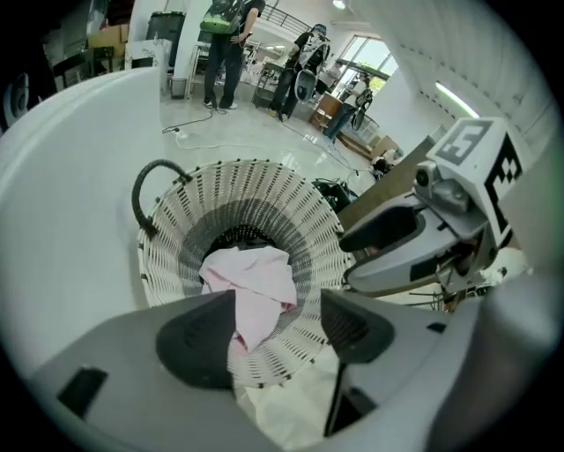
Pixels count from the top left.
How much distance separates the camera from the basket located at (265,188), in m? 0.391 m.
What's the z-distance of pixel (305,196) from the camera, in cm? 36.8 cm.
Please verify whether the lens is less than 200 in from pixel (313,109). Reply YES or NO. YES.
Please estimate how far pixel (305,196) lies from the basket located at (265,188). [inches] 4.8 in.
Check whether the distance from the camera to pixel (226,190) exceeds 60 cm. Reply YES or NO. NO.
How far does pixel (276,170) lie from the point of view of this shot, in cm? 35.0 cm.
